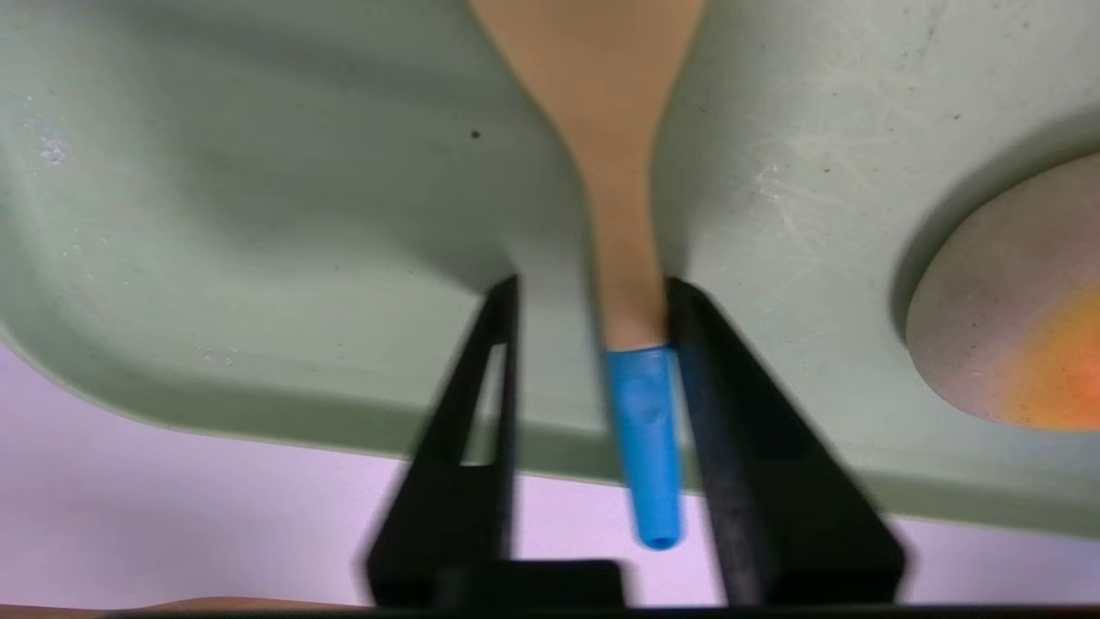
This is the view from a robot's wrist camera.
Is the blue handle at (639, 368) under 2.7 centimeters across? Reply YES or NO.
YES
To be horizontally centred in the wrist-camera photo, does the tray at (288, 174) need to move right or left?
right
In the wrist camera image, does the blue handle at (639, 368) need to be moved right or left to be at the tray at (288, 174)?
left
